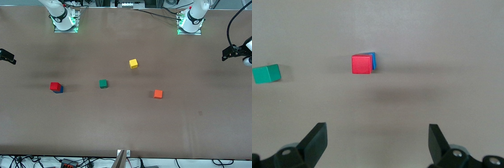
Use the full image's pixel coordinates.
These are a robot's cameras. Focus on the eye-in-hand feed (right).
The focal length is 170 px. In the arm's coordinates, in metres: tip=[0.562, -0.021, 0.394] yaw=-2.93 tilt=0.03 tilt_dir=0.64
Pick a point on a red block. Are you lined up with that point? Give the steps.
Red block: at (361, 64)
Where the gripper would land: (389, 67)
Offset right in the image ≈ -0.070 m
Offset up in the image ≈ 0.023 m
Image right, in the arm's axes = (cos(yaw), sin(yaw)) = (cos(-2.93), sin(-2.93)) = (-0.978, -0.210)
Image up, in the arm's axes = (-sin(yaw), cos(yaw)) = (0.210, -0.978)
Move = offset right * image right + offset up * image up = -0.070 * (-0.978, -0.210) + 0.023 * (0.210, -0.978) = (0.073, -0.008) m
Target = tip + move = (0.562, -0.021) + (0.073, -0.008) = (0.635, -0.029) m
Distance to move = sqrt(0.073^2 + (-0.008)^2) = 0.073 m
Lined up (within 0.02 m)? 0.073 >= 0.02, so no
